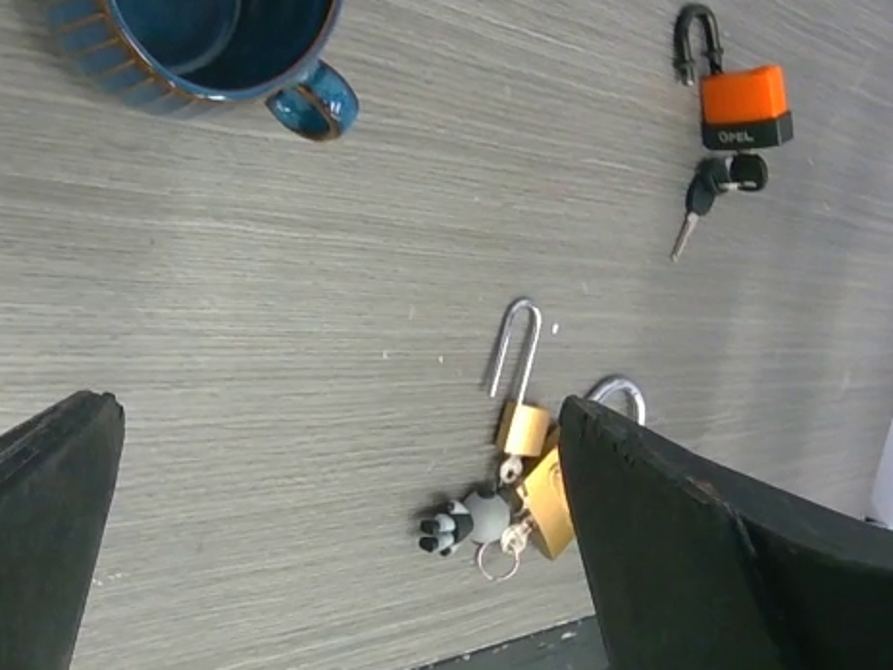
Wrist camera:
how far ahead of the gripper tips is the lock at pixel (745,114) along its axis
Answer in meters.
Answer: 0.268 m
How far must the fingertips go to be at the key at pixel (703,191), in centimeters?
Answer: 37.9 cm
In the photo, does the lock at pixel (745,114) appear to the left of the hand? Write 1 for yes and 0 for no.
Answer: 0
